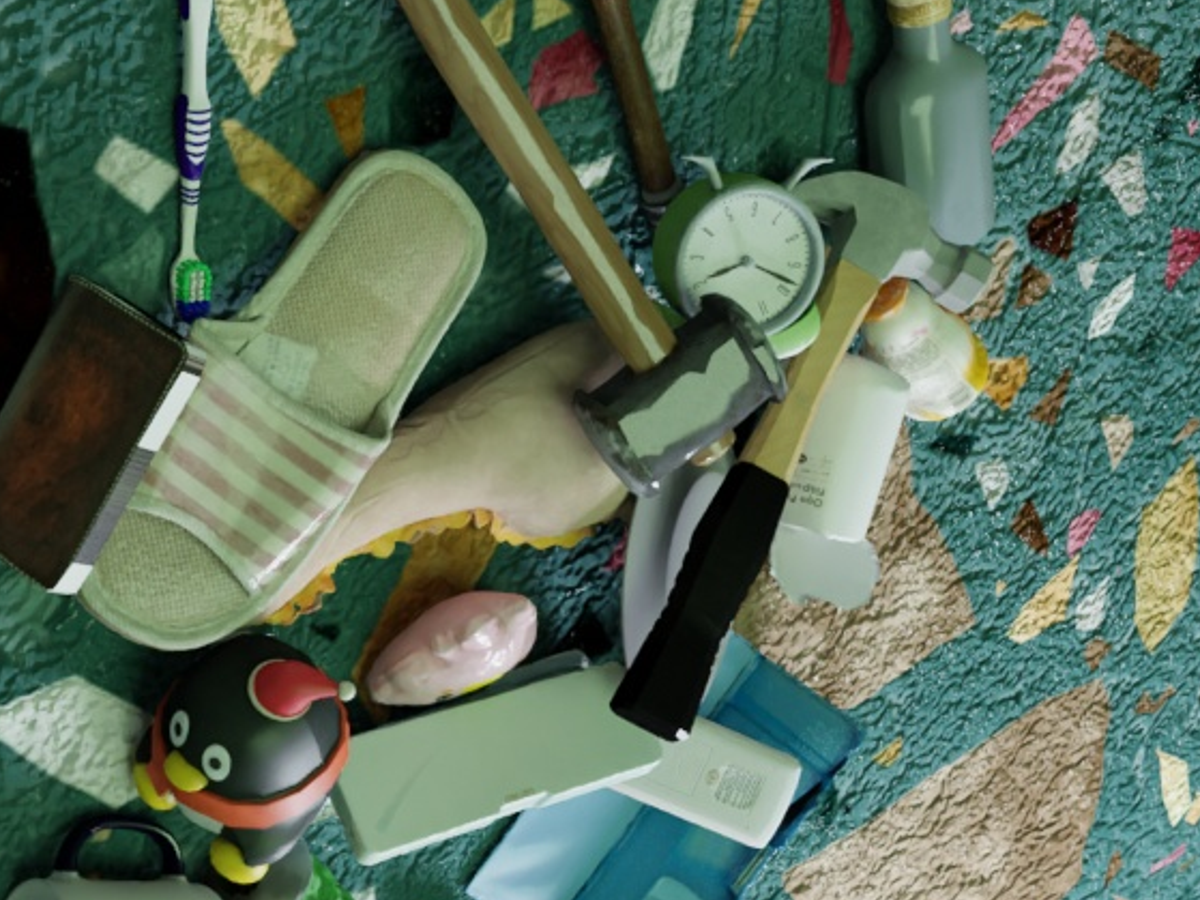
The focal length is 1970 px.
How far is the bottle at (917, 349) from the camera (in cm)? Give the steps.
Opposite edges: (882, 287), (967, 409)
Physical size ≈ 8.7 cm
Size in the image = sqrt((967 - 882)^2 + (409 - 287)^2) = 149 px
Depth = focal length * physical size / size in the image = 1970 * 8.7 / 149 = 115.0 cm
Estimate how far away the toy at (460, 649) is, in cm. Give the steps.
Opposite edges: (362, 686), (537, 612)
Physical size ≈ 10.1 cm
Size in the image = sqrt((537 - 362)^2 + (686 - 612)^2) = 190 px
Depth = focal length * physical size / size in the image = 1970 * 10.1 / 190 = 104.7 cm
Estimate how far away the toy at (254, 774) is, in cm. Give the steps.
Opposite edges: (347, 686), (214, 871)
Physical size ≈ 11.1 cm
Size in the image = sqrt((347 - 214)^2 + (871 - 686)^2) = 228 px
Depth = focal length * physical size / size in the image = 1970 * 11.1 / 228 = 95.9 cm
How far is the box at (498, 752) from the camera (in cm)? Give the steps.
Opposite edges: (348, 836), (651, 734)
Physical size ≈ 17.7 cm
Size in the image = sqrt((651 - 348)^2 + (836 - 734)^2) = 320 px
Depth = focal length * physical size / size in the image = 1970 * 17.7 / 320 = 109.0 cm
